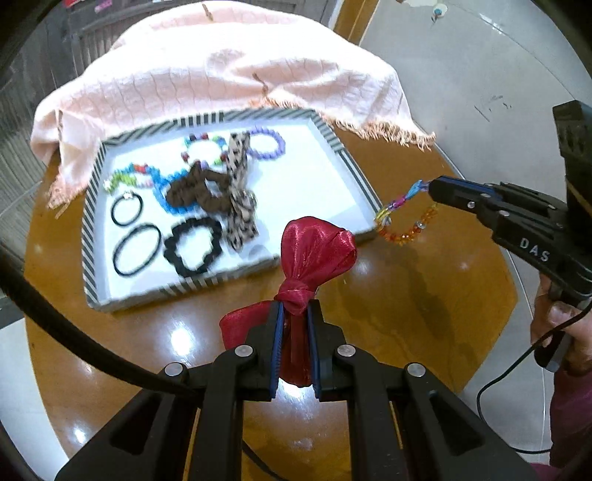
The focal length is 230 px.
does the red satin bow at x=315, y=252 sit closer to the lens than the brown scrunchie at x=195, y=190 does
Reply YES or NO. YES
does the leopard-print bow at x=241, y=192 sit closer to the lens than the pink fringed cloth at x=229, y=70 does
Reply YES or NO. YES
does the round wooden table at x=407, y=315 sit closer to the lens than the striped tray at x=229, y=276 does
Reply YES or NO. NO
